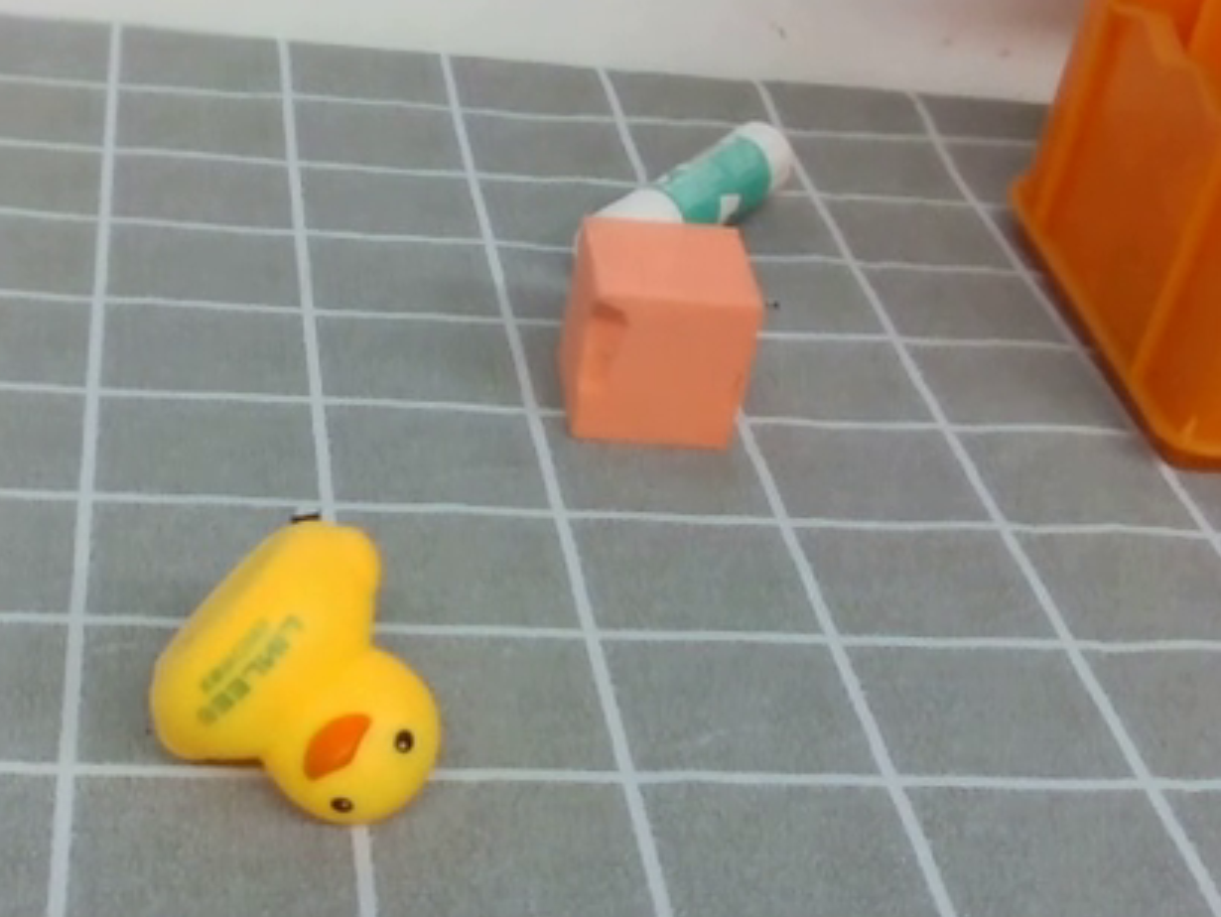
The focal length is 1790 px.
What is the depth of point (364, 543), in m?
0.31
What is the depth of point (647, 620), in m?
0.36
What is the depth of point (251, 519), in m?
0.37
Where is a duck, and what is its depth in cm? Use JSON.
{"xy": [278, 683], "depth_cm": 29.2}
